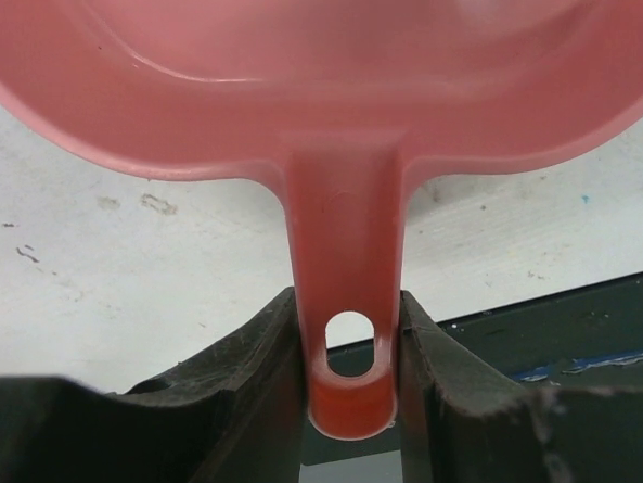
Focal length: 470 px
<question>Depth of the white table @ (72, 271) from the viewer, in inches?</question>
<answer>Looks like 7.6 inches.</answer>
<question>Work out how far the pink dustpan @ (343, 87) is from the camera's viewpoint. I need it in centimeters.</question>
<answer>Somewhere near 11.9 centimeters.</answer>
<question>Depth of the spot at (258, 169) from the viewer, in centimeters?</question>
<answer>10.2 centimeters from the camera.</answer>
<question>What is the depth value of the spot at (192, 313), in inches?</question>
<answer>I'd say 8.3 inches.</answer>
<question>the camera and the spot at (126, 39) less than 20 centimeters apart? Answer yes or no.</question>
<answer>yes</answer>
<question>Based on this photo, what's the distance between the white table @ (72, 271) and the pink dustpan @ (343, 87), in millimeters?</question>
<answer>Approximately 137 millimeters.</answer>
